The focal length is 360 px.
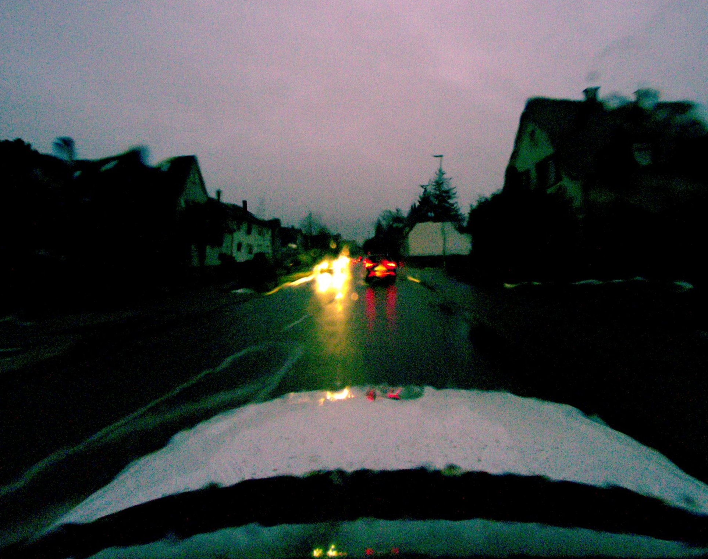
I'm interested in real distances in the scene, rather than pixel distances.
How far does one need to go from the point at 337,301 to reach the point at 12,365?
315 inches

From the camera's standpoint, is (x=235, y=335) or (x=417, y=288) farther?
(x=417, y=288)

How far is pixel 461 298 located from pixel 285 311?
230 inches

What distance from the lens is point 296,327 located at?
26.9ft

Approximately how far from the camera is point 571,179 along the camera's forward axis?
53.3 feet

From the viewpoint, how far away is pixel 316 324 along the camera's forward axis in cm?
837

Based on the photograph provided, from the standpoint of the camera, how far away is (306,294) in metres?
15.7

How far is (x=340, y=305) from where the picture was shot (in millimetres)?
11469

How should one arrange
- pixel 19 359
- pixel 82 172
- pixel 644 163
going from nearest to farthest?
pixel 19 359 < pixel 644 163 < pixel 82 172

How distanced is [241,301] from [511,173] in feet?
53.7

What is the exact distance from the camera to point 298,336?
7.27 meters

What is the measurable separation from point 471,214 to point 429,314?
28.2 ft

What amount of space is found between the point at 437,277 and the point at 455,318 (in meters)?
13.5

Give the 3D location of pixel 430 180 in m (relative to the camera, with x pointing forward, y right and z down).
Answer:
(24.29, 5.42, -6.86)

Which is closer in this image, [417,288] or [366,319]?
[366,319]

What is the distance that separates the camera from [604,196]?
50.5 feet

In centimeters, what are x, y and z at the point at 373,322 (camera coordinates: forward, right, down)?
(827, 47, 98)

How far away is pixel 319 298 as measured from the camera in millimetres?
13682

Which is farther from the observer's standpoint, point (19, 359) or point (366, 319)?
point (366, 319)

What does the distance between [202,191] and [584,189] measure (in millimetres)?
27544

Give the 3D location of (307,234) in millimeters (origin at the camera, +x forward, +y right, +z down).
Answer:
(70008, -8836, -8673)

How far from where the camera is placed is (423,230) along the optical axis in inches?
2391

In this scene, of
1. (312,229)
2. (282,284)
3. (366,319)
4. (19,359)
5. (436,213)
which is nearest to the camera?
(19,359)
